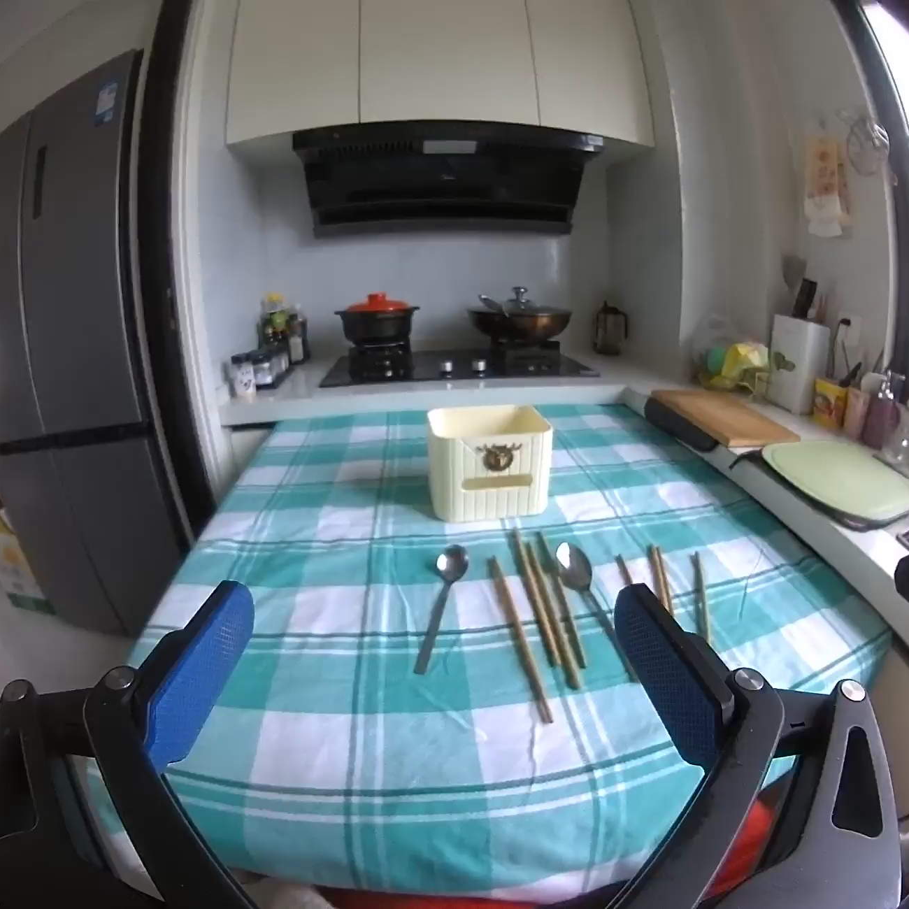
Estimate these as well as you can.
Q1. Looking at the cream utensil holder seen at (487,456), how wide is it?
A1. 16 cm.

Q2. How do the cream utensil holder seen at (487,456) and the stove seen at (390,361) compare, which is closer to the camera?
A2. The cream utensil holder.

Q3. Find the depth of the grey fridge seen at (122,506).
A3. 100 cm.

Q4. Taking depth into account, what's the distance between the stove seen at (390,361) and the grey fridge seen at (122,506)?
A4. 90 cm.

